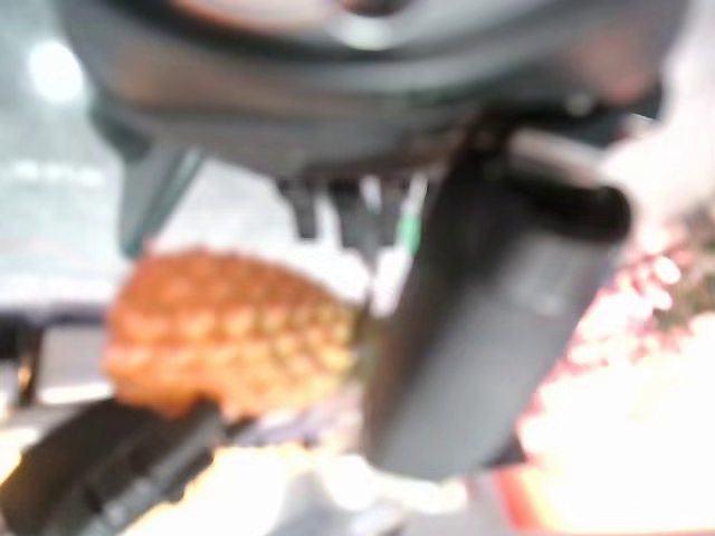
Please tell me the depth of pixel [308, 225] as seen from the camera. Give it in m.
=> 0.153 m.
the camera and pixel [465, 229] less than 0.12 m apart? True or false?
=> True.
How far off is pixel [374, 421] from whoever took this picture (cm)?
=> 7.9 cm.
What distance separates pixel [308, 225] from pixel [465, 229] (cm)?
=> 10.9 cm.
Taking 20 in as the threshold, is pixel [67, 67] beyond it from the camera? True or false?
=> False.
